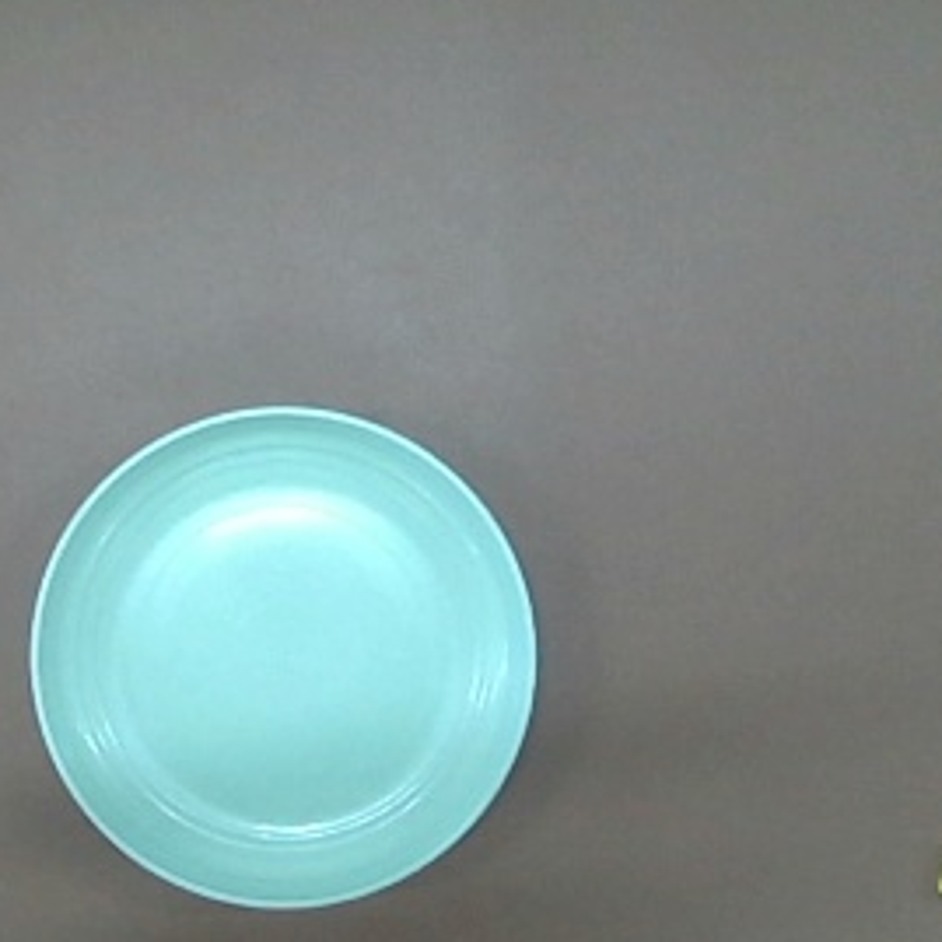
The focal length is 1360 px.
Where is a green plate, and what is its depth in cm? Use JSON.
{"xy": [288, 660], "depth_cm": 54.5}
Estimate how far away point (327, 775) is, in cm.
54.7
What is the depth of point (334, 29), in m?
0.53
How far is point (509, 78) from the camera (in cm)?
53.4
